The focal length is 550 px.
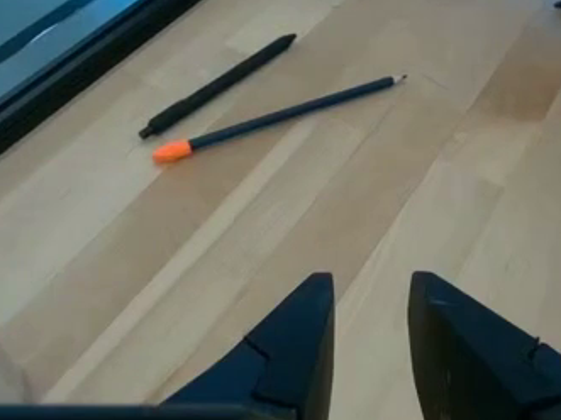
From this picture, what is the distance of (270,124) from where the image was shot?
0.376 metres

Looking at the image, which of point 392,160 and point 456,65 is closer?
point 392,160

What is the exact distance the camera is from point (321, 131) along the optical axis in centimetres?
37.1

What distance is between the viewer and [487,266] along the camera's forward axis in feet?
0.997

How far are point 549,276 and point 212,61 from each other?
0.279 m

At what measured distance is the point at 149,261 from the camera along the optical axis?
1.041 feet

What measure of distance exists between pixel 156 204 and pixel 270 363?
282 millimetres

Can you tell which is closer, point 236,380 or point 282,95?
point 236,380

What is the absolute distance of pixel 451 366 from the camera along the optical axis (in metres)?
0.079

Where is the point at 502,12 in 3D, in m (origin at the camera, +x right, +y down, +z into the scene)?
(0.185, -0.164, 0.442)

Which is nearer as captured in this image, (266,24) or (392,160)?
(392,160)

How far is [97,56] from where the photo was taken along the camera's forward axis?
40.8cm

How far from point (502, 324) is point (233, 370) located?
41 mm

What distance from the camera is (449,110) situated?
37.8 centimetres

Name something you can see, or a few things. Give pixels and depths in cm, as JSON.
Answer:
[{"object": "orange-tipped pencil", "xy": [282, 117], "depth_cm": 37.6}]

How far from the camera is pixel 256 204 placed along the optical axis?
1.108 feet

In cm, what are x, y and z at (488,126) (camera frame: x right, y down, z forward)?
(14.4, -5.8, 36.8)

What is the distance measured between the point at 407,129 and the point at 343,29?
0.117 meters
